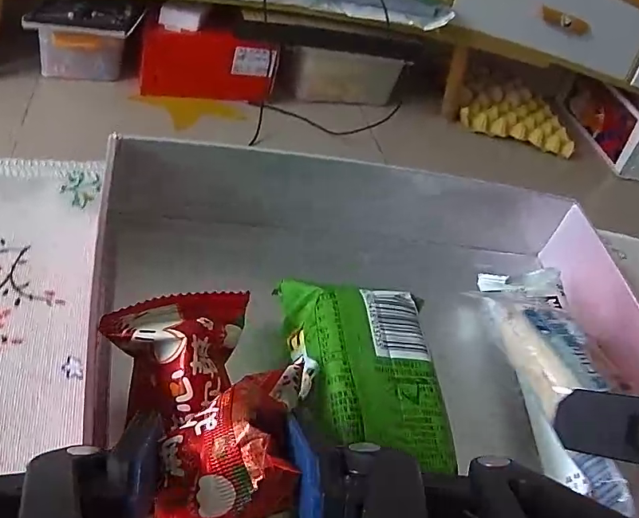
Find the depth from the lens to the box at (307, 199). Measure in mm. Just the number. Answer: 274
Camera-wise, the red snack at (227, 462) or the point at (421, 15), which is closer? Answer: red snack at (227, 462)
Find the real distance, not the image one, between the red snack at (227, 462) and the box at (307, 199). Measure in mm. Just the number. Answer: 165
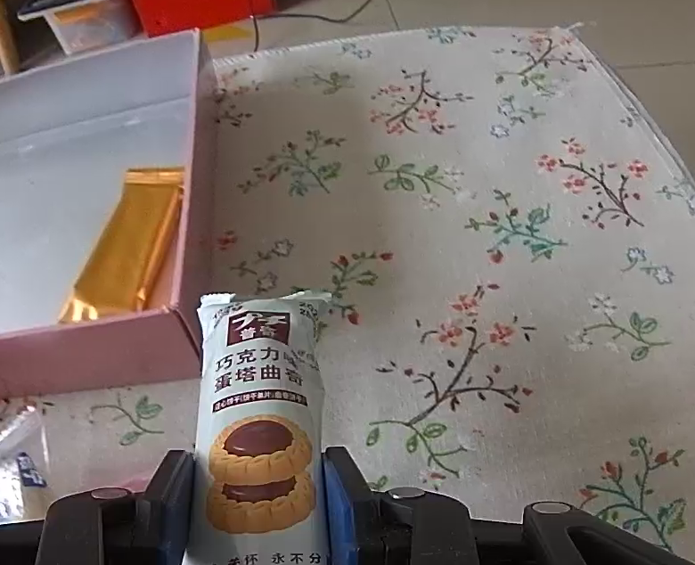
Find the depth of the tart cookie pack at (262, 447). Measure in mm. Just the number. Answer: 121
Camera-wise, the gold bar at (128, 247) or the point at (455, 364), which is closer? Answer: point at (455, 364)
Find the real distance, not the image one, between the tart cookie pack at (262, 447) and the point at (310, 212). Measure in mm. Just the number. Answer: 191
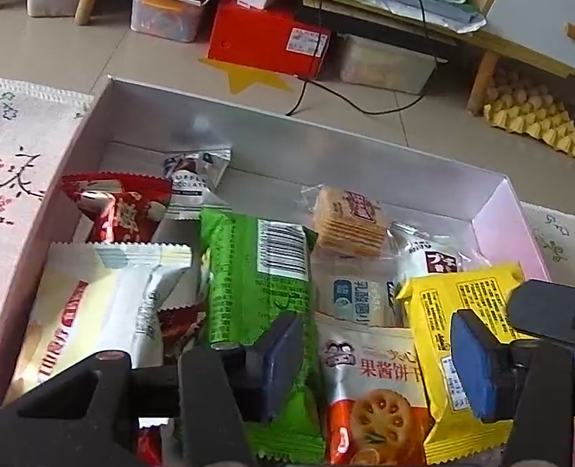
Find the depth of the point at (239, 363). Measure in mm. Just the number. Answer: 102
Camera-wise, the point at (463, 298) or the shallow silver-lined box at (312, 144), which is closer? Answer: point at (463, 298)
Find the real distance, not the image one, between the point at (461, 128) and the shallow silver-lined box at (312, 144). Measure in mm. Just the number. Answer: 856
